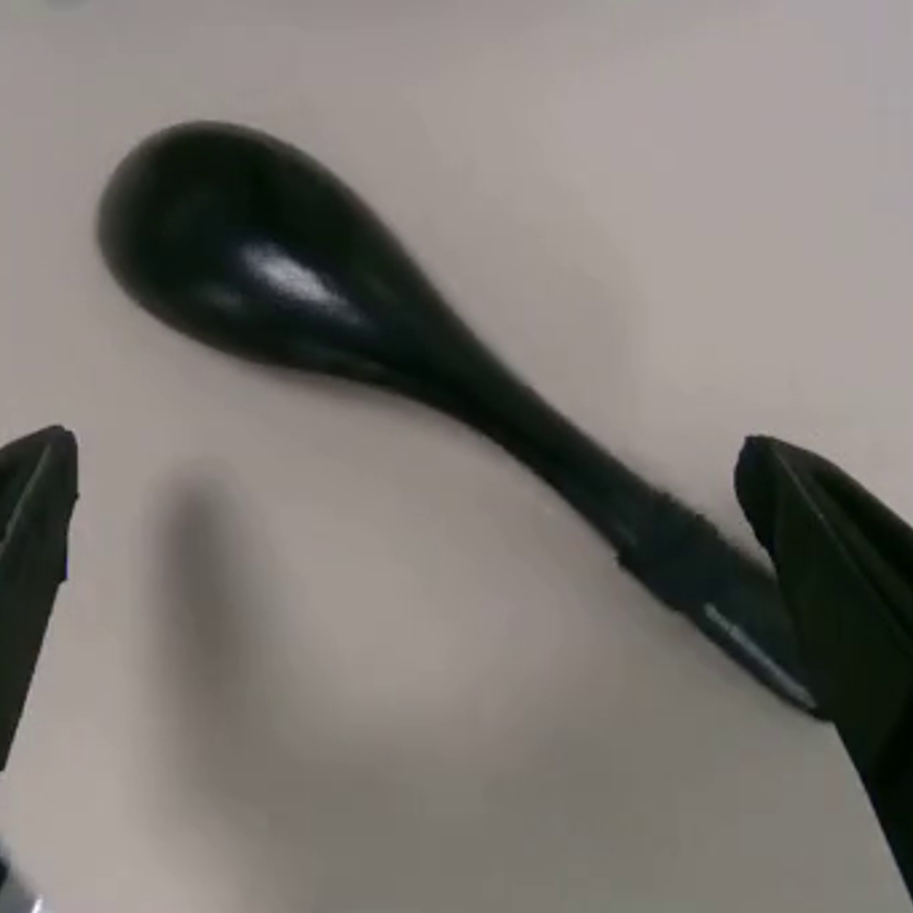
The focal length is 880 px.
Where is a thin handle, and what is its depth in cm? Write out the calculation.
Location: (571, 480)
Opposite edges: (117, 167), (726, 537)
Apparent span = √((726 − 117)² + (537 − 167)²) = 713 px
Actual span ≈ 13.4 cm
Distance from the camera = focal length × actual span / apparent span = 880 × 13.4 / 713 = 16.5 cm
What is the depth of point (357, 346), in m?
0.16
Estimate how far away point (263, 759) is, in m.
0.16
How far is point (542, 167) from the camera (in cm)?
17.9
